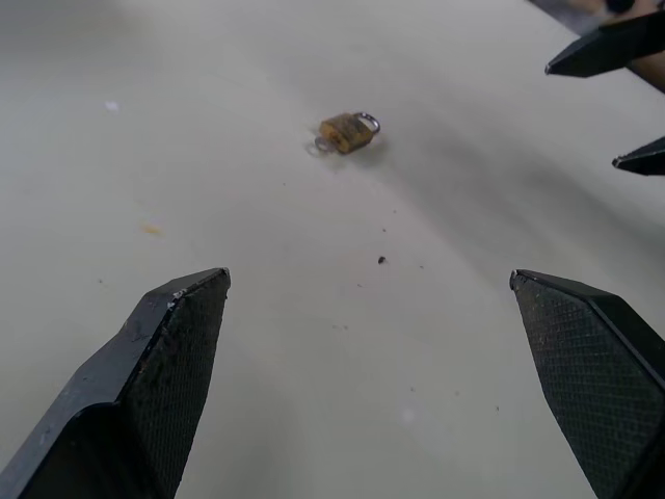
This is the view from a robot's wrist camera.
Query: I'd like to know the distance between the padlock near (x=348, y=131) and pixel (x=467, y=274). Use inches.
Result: 4.1 in
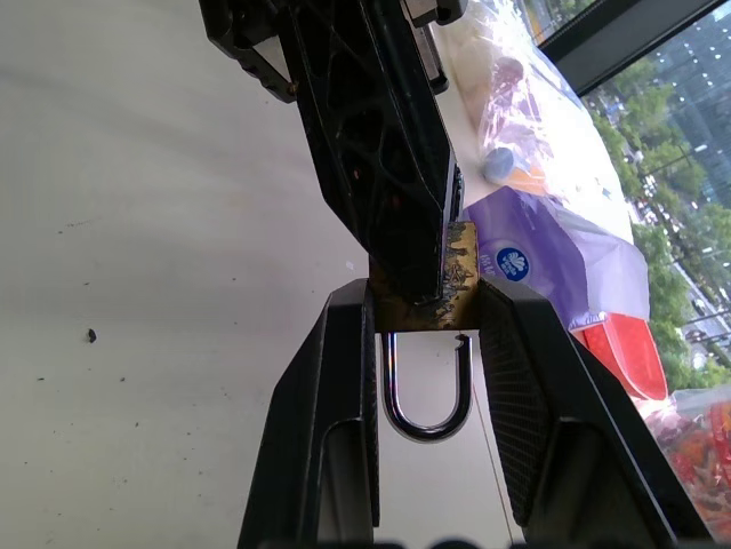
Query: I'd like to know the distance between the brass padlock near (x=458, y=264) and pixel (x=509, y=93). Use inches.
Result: 18.0 in
